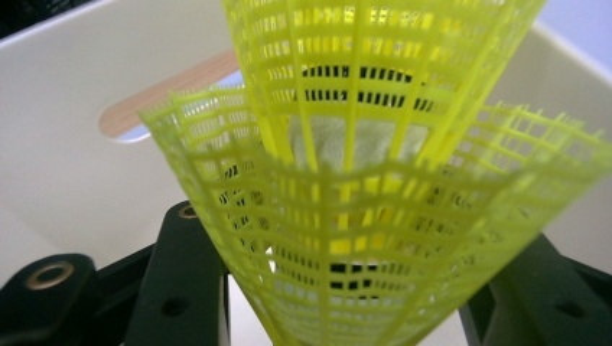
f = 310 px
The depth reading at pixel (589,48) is 28 centimeters.
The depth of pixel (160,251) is 7 centimeters.
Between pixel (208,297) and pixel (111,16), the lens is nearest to pixel (208,297).
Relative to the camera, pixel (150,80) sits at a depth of 14 centimeters.
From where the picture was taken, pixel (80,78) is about 12 centimeters away.
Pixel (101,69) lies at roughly 12 centimeters from the camera.
